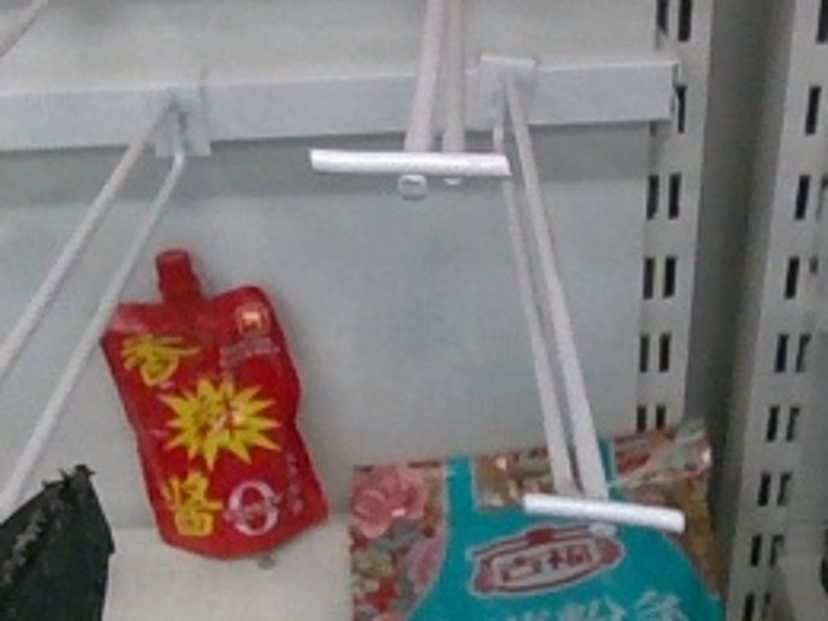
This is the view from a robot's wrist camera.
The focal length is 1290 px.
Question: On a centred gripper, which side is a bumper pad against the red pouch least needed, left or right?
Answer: right

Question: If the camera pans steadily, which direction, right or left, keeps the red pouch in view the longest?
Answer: left

